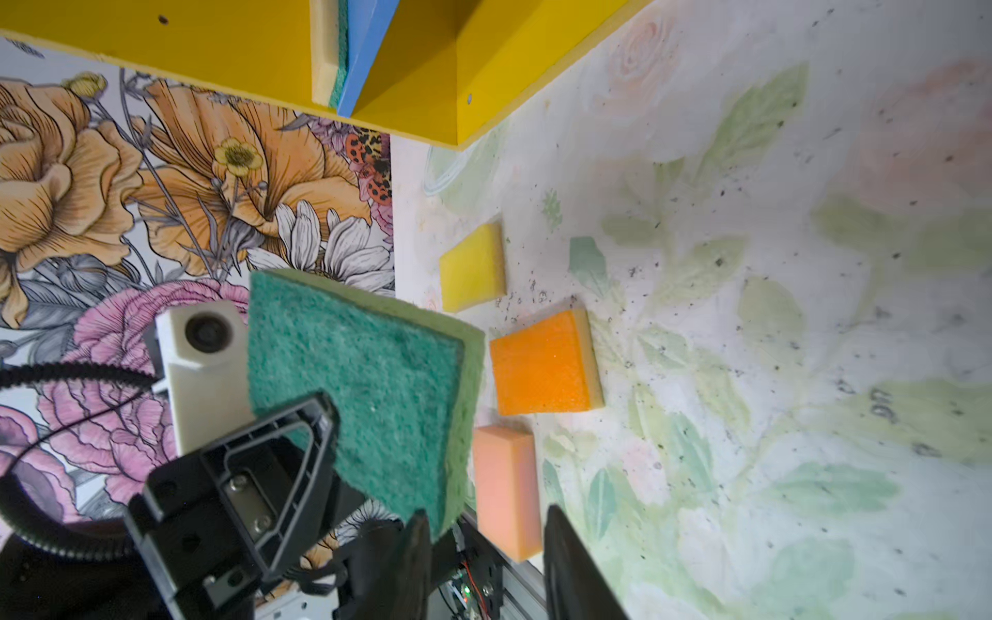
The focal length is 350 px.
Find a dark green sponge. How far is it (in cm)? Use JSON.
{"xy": [394, 358], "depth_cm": 12.0}
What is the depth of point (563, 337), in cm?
25.8
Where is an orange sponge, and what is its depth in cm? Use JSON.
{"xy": [545, 373], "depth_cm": 27.7}
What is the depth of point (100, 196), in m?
0.50
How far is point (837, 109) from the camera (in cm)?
14.4
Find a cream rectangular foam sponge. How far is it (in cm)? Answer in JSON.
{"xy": [508, 505], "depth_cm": 31.5}
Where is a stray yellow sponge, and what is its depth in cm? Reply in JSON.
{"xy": [473, 278], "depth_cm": 37.3}
